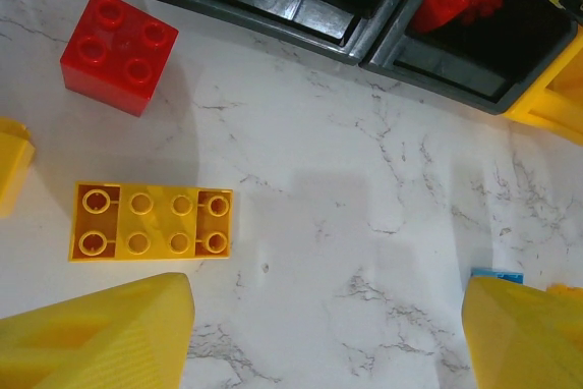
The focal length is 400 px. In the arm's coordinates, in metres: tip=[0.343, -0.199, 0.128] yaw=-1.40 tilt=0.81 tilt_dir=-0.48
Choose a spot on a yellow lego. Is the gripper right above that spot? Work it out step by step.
Yellow lego: pixel (151, 222)
Spot straight below the gripper: (211, 255)
Error right in the picture ≈ -0.026 m
Error up in the picture ≈ 0.015 m
Picture right, in the arm's axes = (cos(yaw), sin(yaw)) = (cos(-1.40), sin(-1.40)) = (0.170, -0.985)
Picture up, in the arm's axes = (-sin(yaw), cos(yaw)) = (0.985, 0.170)
Move = error right * picture right + error up * picture up = -0.026 * (0.170, -0.985) + 0.015 * (0.985, 0.170) = (0.010, 0.028) m
Goal = tip + move = (0.343, -0.199) + (0.010, 0.028) = (0.353, -0.171) m
Length of the move = sqrt(0.010^2 + 0.028^2) = 0.030 m
Lined up (within 0.02 m)? 0.030 >= 0.02, so no
